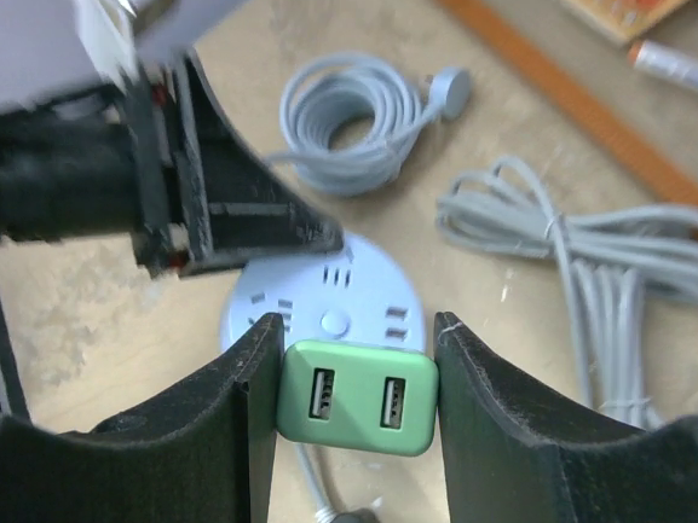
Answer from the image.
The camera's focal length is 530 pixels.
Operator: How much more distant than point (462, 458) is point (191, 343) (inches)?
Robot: 12.9
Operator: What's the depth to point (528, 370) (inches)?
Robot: 12.8
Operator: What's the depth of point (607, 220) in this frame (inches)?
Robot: 12.0
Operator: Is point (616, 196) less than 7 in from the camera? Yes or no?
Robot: No
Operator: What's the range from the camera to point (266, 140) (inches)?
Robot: 18.8
